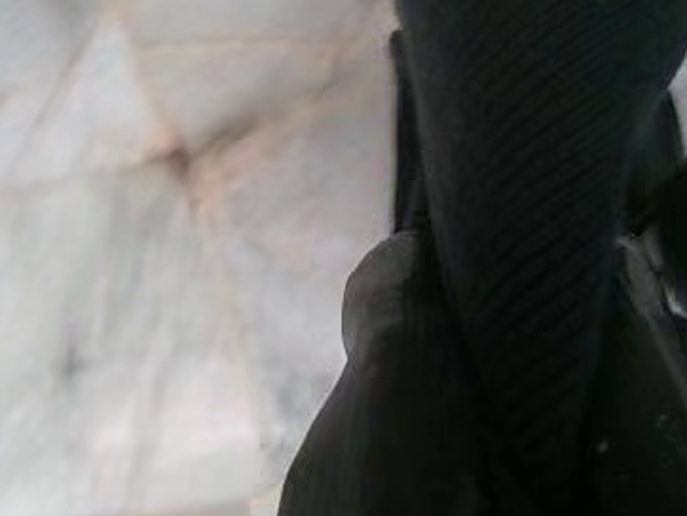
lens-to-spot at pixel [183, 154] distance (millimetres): 646
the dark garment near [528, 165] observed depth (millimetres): 60
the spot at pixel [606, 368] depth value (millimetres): 58
